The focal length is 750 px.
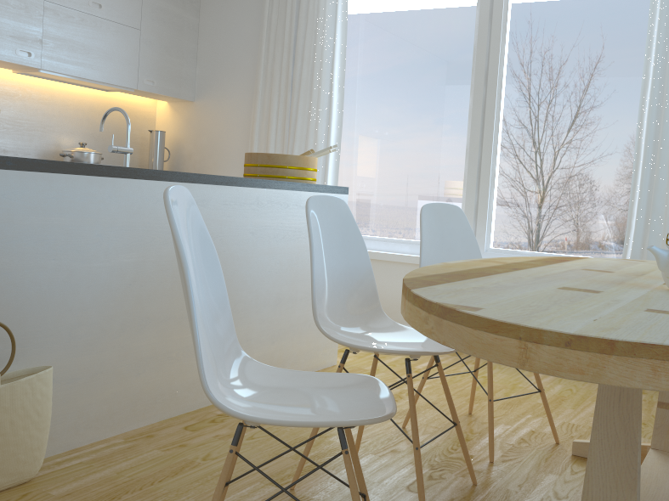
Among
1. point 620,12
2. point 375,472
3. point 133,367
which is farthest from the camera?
point 620,12

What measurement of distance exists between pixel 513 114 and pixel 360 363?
1842mm

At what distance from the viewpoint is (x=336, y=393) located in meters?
1.71

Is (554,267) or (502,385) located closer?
(554,267)

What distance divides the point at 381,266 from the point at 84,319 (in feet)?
9.07

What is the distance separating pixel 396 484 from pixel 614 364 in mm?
1482

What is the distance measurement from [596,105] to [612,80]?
0.17 m

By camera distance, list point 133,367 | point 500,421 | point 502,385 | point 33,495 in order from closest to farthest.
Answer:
point 33,495
point 133,367
point 500,421
point 502,385

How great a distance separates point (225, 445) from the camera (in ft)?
8.75

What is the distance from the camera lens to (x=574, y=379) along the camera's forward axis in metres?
1.08

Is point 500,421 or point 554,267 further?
point 500,421

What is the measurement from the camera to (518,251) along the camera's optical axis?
4634 millimetres

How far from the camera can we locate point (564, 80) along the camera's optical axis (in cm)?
448

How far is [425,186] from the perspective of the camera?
496 centimetres

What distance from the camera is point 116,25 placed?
5.07 meters

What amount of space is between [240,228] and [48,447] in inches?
45.9

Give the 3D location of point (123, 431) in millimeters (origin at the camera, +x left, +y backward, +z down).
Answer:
(754, -2730, 649)

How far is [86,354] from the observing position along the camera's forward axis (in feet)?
8.35

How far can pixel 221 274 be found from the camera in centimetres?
178

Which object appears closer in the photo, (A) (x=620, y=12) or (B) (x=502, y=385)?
(B) (x=502, y=385)

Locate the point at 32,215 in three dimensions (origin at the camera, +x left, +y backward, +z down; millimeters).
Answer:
(918, -2308, -108)

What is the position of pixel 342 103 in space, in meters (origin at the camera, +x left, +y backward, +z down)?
(-0.05, -5.13, -1.01)

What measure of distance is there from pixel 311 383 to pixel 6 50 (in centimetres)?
354
